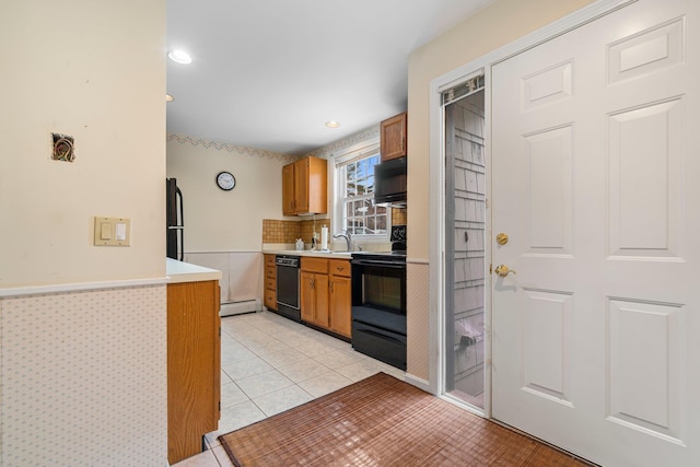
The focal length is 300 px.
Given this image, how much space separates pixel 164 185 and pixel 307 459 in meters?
1.46

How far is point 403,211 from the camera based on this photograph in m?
3.27

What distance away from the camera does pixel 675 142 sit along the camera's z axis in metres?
1.20

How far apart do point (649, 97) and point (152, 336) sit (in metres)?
2.36

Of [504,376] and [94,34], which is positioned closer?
[94,34]

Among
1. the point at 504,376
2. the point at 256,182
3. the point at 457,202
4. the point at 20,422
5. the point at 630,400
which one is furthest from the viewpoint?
the point at 256,182

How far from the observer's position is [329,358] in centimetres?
269

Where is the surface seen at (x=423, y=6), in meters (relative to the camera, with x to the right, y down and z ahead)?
(0.44, -1.34, 1.76)

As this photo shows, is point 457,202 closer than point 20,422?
No

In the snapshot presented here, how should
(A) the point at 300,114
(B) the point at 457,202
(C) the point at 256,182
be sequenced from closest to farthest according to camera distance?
(B) the point at 457,202 < (A) the point at 300,114 < (C) the point at 256,182

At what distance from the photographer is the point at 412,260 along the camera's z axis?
2205mm

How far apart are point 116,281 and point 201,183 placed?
322cm

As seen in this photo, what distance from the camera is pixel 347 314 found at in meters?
3.05

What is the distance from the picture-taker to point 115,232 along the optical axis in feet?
3.98

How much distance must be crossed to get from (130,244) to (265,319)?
9.75 feet

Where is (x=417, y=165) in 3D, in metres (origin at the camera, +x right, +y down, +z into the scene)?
(0.49, -0.49, 2.17)

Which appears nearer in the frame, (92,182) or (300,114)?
(92,182)

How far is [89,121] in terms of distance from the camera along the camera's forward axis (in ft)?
3.82

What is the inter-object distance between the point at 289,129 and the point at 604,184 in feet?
10.6

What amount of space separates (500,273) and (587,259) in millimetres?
411

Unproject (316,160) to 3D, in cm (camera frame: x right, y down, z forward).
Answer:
(-49, -107, 436)

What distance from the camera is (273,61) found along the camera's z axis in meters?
2.32

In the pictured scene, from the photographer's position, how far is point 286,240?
194 inches
